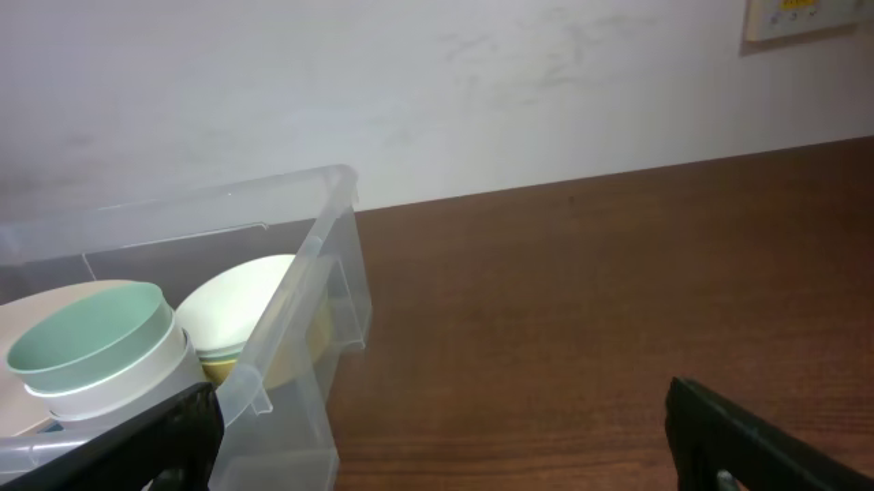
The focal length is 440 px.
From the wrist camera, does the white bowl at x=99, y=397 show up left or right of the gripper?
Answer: Left
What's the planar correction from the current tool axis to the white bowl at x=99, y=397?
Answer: Left: 19.1 cm and down: 11.2 cm
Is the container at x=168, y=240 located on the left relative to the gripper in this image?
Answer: Yes
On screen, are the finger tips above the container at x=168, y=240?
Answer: No
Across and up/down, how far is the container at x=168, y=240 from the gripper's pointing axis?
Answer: Left: 26.2 cm and down: 10.6 cm
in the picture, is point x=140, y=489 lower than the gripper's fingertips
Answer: Yes
